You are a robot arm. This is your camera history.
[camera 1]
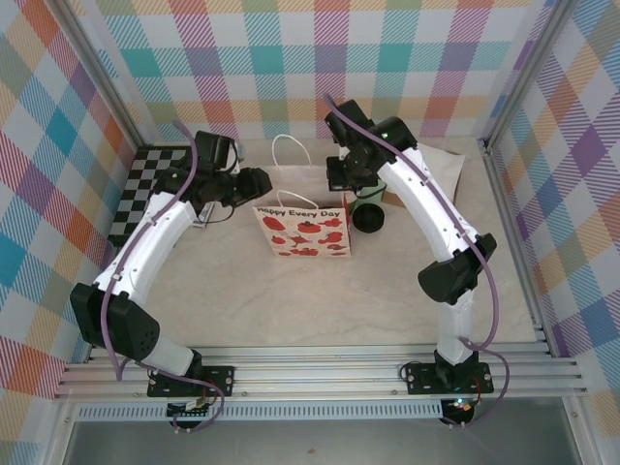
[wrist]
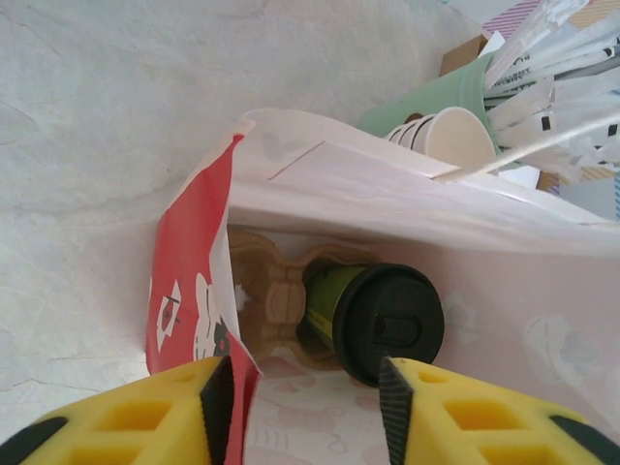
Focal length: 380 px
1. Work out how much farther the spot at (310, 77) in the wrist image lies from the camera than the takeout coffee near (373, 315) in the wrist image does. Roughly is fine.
0.16m.
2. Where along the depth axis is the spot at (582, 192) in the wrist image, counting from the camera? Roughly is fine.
I'd say 0.70m.
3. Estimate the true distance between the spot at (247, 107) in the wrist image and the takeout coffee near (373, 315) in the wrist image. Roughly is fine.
0.23m
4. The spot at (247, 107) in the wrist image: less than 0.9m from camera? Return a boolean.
True
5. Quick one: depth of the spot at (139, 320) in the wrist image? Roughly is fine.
Looks like 0.30m.
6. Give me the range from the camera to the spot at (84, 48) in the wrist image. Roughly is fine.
Close to 0.29m.
